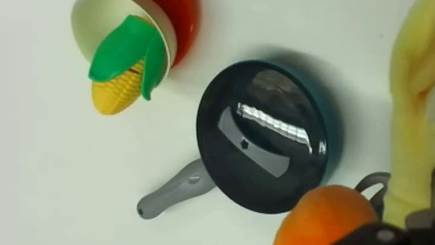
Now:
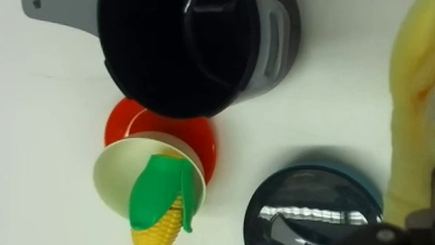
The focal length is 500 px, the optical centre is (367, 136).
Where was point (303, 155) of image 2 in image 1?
[270, 55]
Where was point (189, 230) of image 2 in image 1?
[147, 98]
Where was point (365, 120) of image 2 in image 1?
[341, 34]
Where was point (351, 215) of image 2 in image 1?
[297, 131]
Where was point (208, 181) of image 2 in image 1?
[180, 58]
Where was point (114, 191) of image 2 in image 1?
[88, 38]
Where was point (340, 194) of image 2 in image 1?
[292, 104]
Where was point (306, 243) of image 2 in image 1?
[244, 141]
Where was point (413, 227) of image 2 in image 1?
on the gripper
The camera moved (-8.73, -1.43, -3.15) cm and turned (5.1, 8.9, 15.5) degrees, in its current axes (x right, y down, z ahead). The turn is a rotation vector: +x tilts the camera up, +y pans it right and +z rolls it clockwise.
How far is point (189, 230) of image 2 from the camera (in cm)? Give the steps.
Same point in image 1: (147, 98)
Lens distortion: small
Without the rotation = (147, 98) rotated by (-5.1, -8.9, -15.5) degrees = (51, 217)
Parallax in x = 51 - 189 = -138 px
Pixels from centre = 51 - 367 = -316 px
Depth = (focal length × move right - pixels from centre × move ahead) / parallax = (500 × (-8.73) - (-316) × (-3.15)) / (-138) = (-4365 - 995.4) / (-138) = -5360.4 / (-138) = 38.8 cm
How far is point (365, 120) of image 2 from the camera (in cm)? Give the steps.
Same point in image 1: (341, 34)
Lens distortion: small
Without the rotation = (341, 34) rotated by (-5.1, -8.9, -15.5) degrees = (243, 99)
Parallax in x = 243 - 365 = -122 px
Pixels from centre = 243 - 367 = -124 px
Depth = (focal length × move right - pixels from centre × move ahead) / parallax = (500 × (-8.73) - (-124) × (-3.15)) / (-122) = (-4365 - 390.6) / (-122) = -4755.6 / (-122) = 39.0 cm
